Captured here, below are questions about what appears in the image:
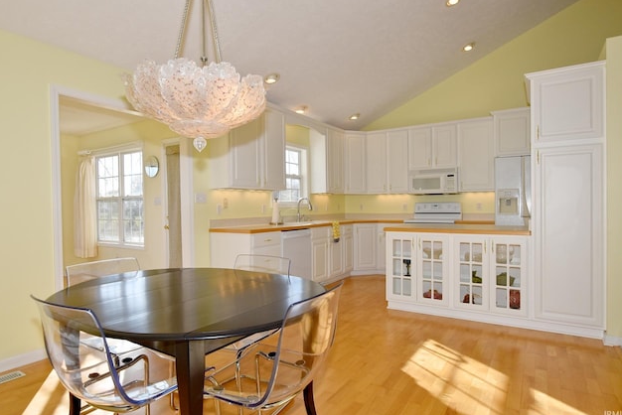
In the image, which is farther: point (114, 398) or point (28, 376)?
point (28, 376)

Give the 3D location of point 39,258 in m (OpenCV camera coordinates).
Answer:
(-2.03, 0.38, 2.76)

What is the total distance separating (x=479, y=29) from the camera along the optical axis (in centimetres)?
453

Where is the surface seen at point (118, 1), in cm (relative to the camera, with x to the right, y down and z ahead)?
(-131, -141, 253)

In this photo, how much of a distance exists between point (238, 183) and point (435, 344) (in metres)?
2.47

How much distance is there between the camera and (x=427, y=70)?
5.22 meters

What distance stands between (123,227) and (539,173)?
18.0ft

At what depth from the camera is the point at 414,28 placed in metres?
4.04

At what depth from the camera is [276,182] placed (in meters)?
4.52

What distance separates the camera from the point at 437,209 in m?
5.58

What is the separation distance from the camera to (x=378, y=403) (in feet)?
6.83

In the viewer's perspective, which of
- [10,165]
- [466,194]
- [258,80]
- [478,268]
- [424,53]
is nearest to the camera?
[258,80]

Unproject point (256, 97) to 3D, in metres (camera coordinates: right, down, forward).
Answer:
(-0.31, -0.64, 2.15)

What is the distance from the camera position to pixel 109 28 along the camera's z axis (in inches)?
108

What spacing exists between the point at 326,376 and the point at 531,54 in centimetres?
514

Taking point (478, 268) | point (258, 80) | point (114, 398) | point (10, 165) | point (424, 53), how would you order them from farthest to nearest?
point (424, 53)
point (478, 268)
point (10, 165)
point (258, 80)
point (114, 398)

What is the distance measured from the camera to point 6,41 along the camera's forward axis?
2562 millimetres

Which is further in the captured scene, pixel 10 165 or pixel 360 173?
pixel 360 173

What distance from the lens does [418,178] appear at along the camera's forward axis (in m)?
5.57

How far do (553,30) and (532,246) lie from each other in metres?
3.50

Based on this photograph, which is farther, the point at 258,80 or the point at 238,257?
the point at 238,257

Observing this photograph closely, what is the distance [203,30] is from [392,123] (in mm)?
3840

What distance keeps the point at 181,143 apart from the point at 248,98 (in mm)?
2031
